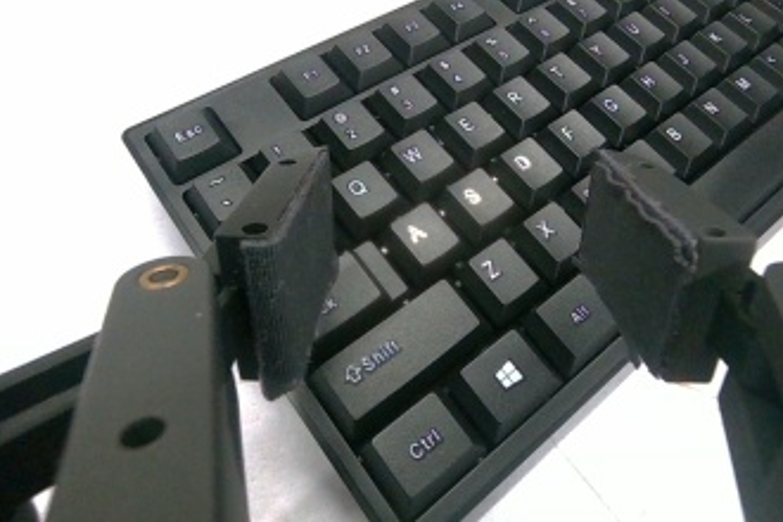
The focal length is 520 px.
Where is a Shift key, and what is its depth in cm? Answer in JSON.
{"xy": [366, 383], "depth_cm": 11.0}
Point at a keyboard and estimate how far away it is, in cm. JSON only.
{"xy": [663, 55], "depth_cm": 17.0}
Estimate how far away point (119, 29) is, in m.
0.177
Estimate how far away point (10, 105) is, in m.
0.157
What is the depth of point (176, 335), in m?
0.063
